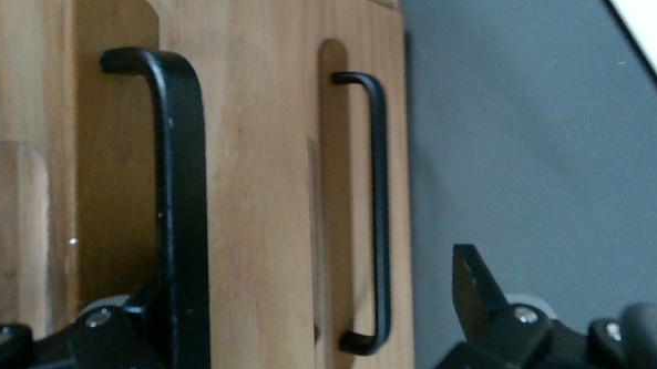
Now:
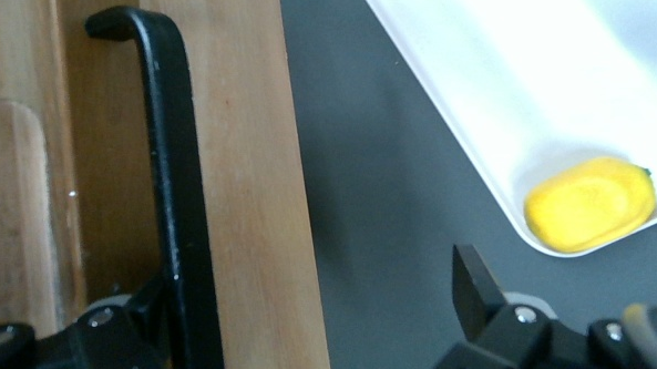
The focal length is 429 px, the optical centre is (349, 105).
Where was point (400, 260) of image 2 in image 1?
[595, 306]
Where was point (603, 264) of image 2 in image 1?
out of view
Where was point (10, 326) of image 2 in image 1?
on the gripper
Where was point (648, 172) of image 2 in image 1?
out of view
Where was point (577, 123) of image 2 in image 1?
out of view
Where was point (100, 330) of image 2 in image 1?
on the gripper
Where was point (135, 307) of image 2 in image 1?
on the gripper
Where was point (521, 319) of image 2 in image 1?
on the gripper
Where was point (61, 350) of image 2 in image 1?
on the gripper
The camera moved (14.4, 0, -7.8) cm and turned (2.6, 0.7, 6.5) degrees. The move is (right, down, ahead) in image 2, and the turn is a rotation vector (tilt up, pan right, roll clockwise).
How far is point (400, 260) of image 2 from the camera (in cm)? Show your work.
Same point in image 1: (595, 306)
Lens distortion: small
Corrected for the turn = (595, 306) rotated by (-2.6, -0.7, -6.5) degrees = (616, 299)
Shift in x = 616 − 400 = 216 px
Pixels from centre = 616 − 349 = 267 px
Depth = (focal length × move right − pixels from centre × move ahead) / shift = (429 × 14.4 − 267 × (-7.8)) / 216 = (6177.6 − (-2082.6)) / 216 = 8260.2 / 216 = 38.2 cm
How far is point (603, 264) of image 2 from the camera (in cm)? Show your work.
Same point in image 1: out of view, so can't triangulate
Depth by eye ≈ 30.2 cm
